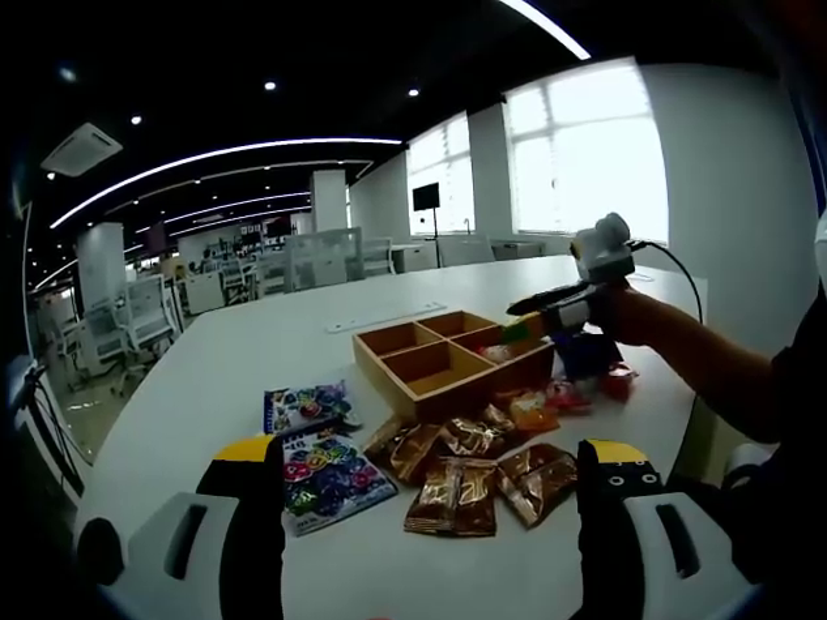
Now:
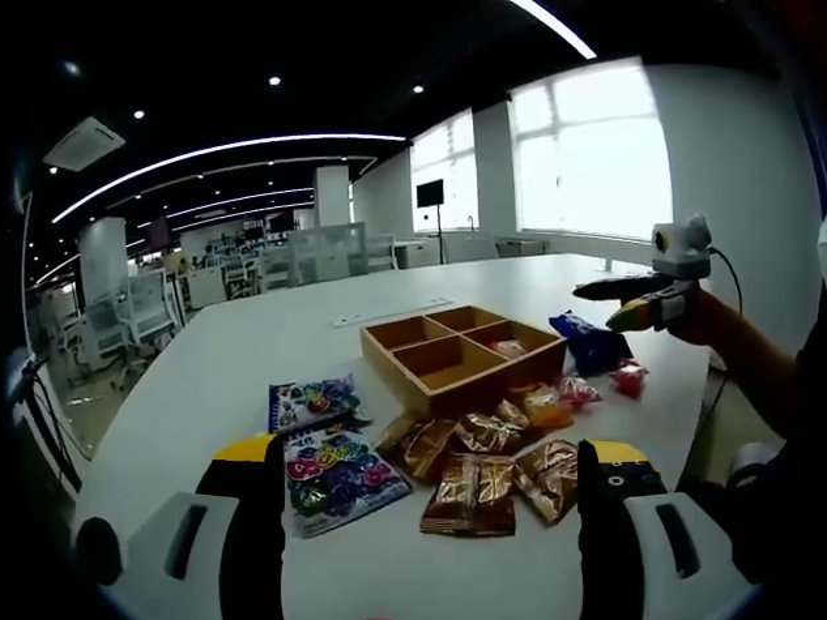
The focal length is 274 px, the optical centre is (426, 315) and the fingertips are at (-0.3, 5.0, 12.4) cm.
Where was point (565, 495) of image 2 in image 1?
[545, 498]
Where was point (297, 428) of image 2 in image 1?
[290, 432]
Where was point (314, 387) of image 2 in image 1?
[307, 392]
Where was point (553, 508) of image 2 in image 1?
[533, 510]
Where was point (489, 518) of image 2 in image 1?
[469, 519]
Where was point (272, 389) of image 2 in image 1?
[267, 395]
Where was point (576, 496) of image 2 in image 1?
[563, 498]
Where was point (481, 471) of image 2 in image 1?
[463, 474]
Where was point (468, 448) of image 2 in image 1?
[452, 451]
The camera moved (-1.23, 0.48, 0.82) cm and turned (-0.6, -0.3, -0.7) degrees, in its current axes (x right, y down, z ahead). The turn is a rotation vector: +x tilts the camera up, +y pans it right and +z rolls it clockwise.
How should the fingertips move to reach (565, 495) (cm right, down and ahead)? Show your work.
Same point in image 1: (545, 498)
Lens distortion: too large to triangulate
Depth by eye ≈ 14.2 cm
Right of the camera ≈ 9.6 cm
Down from the camera ≈ 12.5 cm
From the fingertips = (right, down, depth) - fingertips = (9.6, 12.5, 14.2) - (-0.3, 5.0, 12.4) = (9.9, 7.5, 1.8) cm
Between the fingers? no
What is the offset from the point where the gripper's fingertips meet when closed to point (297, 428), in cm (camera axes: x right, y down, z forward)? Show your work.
Same point in image 1: (290, 432)
Lens distortion: too large to triangulate
Depth by eye ≈ 22.0 cm
Right of the camera ≈ -12.1 cm
Down from the camera ≈ 10.5 cm
From the fingertips = (right, down, depth) - fingertips = (-12.1, 10.5, 22.0) - (-0.3, 5.0, 12.4) = (-11.8, 5.5, 9.6) cm
Between the fingers? no
